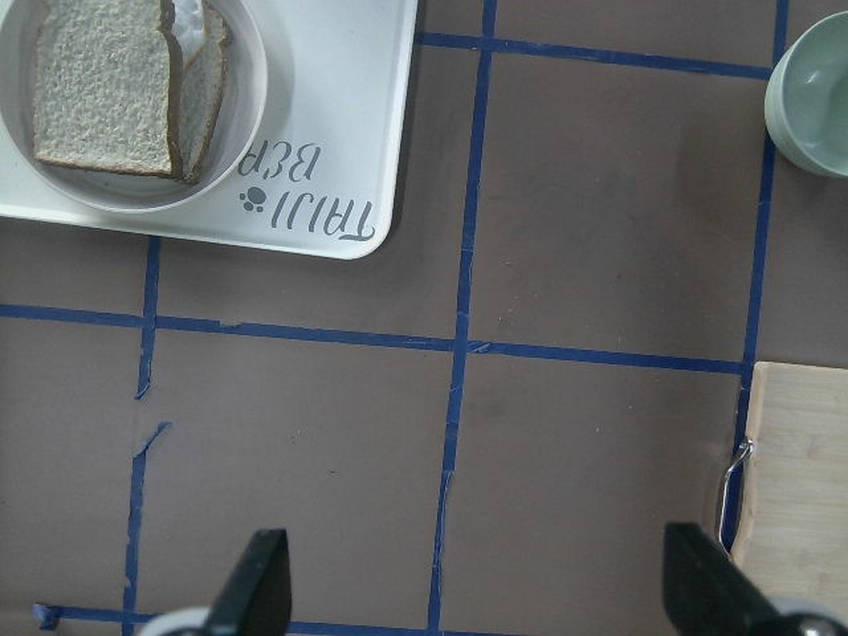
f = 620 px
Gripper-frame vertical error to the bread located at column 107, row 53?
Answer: up by 0.213 m
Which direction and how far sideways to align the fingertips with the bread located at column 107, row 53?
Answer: left by 0.238 m
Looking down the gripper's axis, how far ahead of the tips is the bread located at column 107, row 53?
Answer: 0.298 m
